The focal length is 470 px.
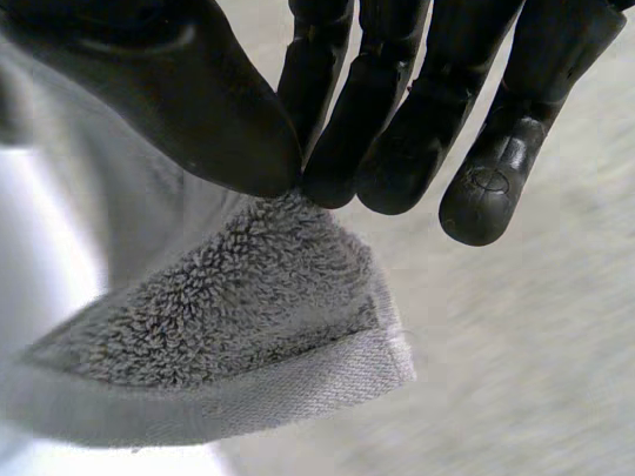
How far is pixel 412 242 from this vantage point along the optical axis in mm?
589

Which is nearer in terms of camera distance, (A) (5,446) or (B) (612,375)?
(A) (5,446)

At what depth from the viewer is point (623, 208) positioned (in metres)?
0.545

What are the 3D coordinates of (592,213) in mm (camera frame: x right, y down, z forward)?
(334, -30, 551)

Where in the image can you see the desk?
(546, 380)

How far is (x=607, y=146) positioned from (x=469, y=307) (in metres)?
0.261

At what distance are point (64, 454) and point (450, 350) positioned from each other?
0.417m

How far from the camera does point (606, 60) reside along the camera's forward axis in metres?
0.573

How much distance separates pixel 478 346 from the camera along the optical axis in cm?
55.6

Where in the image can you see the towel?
[229, 322]

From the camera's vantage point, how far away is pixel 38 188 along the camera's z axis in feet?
2.067

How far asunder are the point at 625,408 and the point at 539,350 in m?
0.112

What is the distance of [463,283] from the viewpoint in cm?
57.0

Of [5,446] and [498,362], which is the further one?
[498,362]

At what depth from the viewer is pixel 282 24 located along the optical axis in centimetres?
66.4

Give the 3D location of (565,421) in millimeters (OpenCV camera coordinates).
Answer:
(290, 215, 526)

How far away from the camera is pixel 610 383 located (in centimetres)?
52.2

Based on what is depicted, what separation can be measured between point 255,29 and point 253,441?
0.568 meters
